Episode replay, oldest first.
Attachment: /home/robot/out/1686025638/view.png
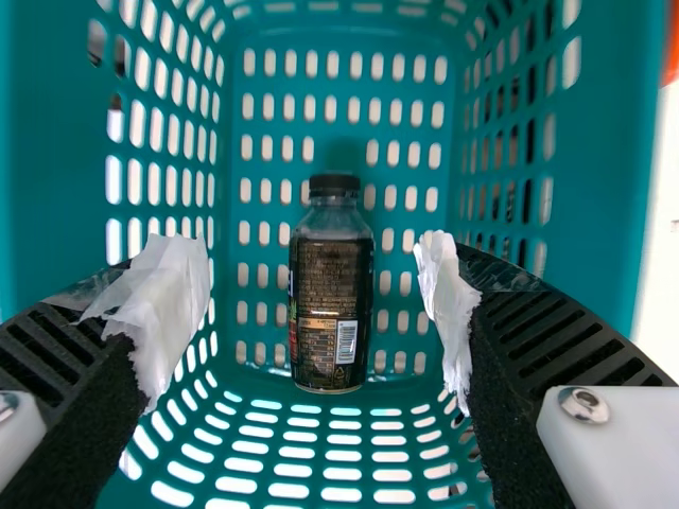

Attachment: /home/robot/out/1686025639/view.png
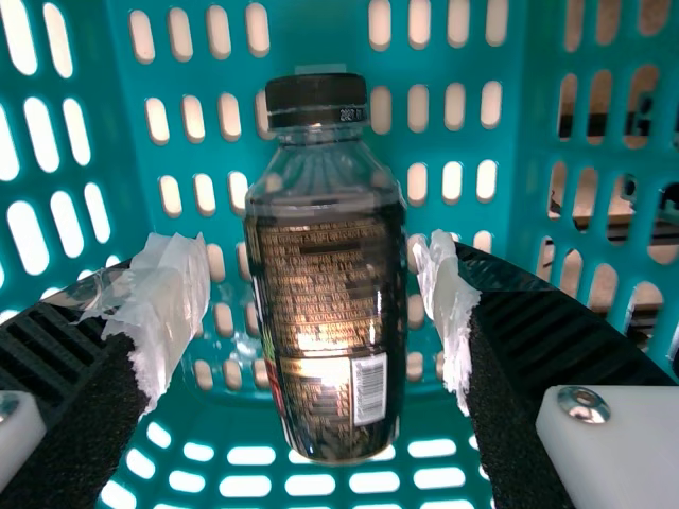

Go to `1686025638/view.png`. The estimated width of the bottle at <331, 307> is 61 mm.
